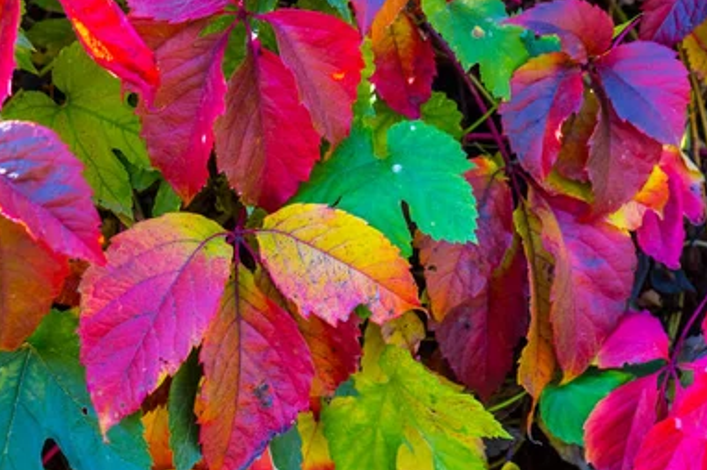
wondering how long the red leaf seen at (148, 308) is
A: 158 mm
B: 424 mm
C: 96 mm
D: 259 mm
C
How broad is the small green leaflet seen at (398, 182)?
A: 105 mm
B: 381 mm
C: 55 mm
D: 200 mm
C
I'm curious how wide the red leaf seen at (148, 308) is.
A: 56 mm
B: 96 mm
A
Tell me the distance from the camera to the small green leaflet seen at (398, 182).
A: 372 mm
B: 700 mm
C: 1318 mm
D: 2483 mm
B
